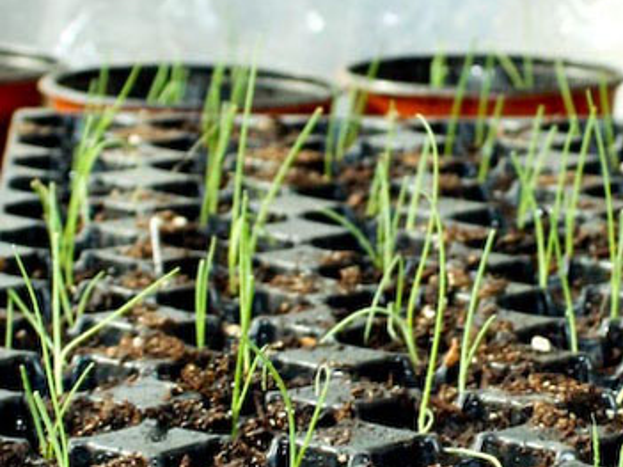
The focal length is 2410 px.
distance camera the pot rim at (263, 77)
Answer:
approximately 144.1 centimetres
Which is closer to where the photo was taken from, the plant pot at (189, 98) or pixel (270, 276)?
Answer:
pixel (270, 276)
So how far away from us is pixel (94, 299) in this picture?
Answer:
approximately 103.9 centimetres
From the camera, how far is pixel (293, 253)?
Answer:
approximately 108.1 centimetres
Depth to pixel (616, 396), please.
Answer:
approximately 95.8 centimetres
